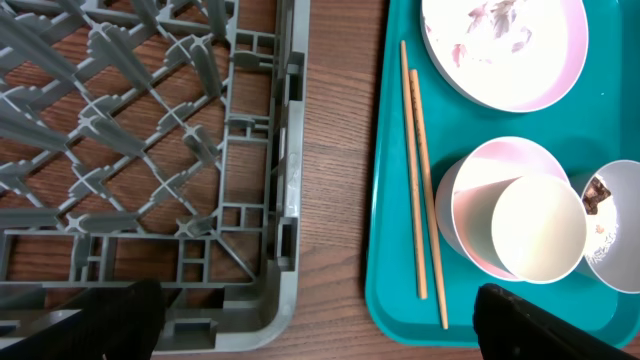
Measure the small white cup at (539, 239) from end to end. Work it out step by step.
Real size ≈ 7.4 cm
Edges: (539, 175), (539, 283)
Size in the image = 283 - 175 = 108 px
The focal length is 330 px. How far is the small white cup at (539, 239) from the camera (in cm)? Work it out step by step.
Depth = focal length * real size / size in the image = 330 * 7.4 / 108 = 22.6 cm
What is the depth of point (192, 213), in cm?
26.0
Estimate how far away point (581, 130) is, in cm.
35.1
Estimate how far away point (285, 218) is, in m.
0.178
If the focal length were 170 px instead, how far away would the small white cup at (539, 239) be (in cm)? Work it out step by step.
Depth = focal length * real size / size in the image = 170 * 7.4 / 108 = 11.6 cm
